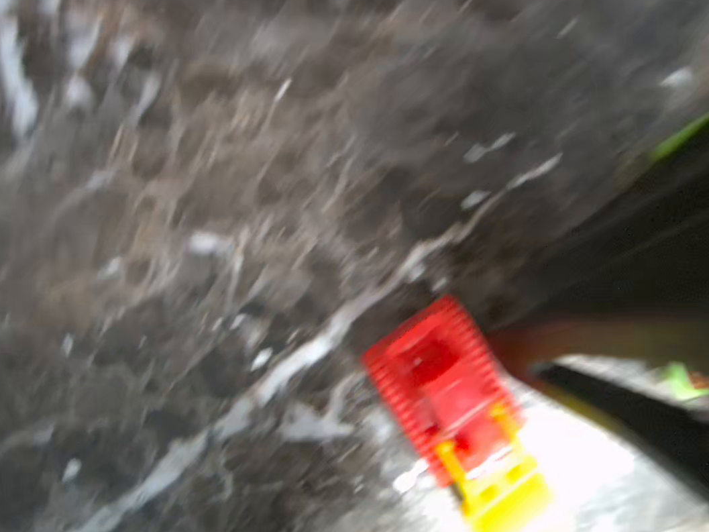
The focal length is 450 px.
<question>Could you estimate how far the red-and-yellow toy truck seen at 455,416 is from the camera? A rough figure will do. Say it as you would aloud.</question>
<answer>Twelve centimetres.</answer>
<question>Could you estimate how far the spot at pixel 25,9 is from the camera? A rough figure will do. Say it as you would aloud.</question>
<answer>Fourteen centimetres.</answer>
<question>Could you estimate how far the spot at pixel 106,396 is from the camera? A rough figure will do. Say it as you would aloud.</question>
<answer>Thirteen centimetres.</answer>
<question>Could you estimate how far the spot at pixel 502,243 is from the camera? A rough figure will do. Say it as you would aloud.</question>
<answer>Fourteen centimetres.</answer>
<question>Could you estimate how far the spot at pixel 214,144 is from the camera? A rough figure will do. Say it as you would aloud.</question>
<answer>Thirteen centimetres.</answer>
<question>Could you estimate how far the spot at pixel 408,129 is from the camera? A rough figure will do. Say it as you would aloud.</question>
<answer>Fourteen centimetres.</answer>
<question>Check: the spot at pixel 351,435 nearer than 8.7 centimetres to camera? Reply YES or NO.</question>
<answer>NO.</answer>
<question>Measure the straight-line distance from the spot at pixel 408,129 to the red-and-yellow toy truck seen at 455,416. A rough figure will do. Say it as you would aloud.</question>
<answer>Eight centimetres.</answer>
